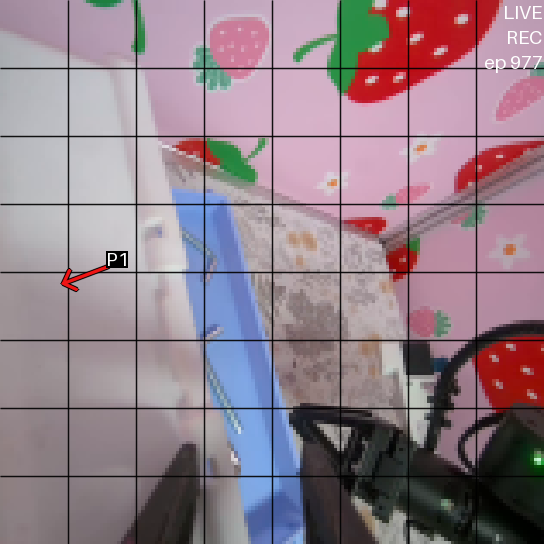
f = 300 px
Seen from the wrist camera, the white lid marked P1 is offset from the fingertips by 2.4 in to the left.
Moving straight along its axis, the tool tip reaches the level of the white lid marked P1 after 1.1 in.
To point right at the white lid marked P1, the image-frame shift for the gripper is up.
